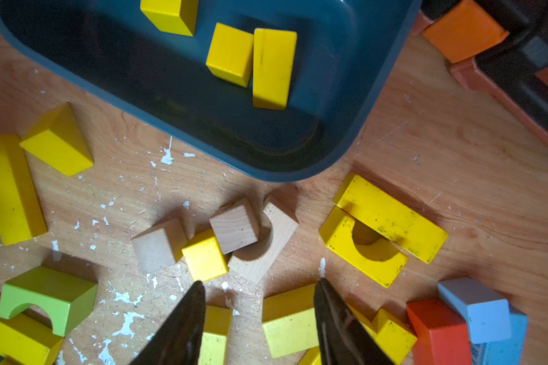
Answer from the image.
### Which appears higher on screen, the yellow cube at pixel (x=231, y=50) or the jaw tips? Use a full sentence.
In the camera image, the yellow cube at pixel (x=231, y=50) appears higher than the jaw tips.

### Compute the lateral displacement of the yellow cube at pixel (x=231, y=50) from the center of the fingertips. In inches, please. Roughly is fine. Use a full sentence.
The arm's lateral step to align the jaws with the yellow cube at pixel (x=231, y=50) is 1 in left.

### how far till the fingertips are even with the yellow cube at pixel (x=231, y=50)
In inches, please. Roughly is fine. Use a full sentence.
Depth-wise, along the approach, the yellow cube at pixel (x=231, y=50) lies in front of the fingers by 4 in.

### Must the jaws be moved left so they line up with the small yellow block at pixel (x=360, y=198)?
No

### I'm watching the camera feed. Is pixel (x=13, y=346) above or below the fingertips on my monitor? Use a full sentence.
In the photo, pixel (x=13, y=346) is below the fingertips.

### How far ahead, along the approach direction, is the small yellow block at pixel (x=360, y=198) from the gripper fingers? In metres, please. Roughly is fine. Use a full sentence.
Only counting the approach direction, the small yellow block at pixel (x=360, y=198) is forward of the fingertip plane by 0.09 m.

